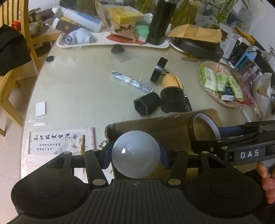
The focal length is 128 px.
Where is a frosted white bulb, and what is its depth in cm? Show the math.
Location: (136, 154)
Opposite edges: (117, 170), (154, 138)
Apparent span = sqrt((154 - 117)^2 + (170 - 138)^2) = 49 px
Physical span ≈ 5.1 cm
Depth = focal length * physical span / apparent span = 128 * 5.1 / 49 = 13.3 cm
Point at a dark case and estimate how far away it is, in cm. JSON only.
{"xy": [199, 47], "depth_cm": 38.6}
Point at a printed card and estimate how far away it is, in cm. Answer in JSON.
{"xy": [60, 141], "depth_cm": 22.3}
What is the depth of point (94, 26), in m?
0.38
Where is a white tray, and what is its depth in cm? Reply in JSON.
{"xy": [98, 42], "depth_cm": 38.4}
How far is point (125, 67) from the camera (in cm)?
35.2
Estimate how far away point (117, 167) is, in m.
0.12
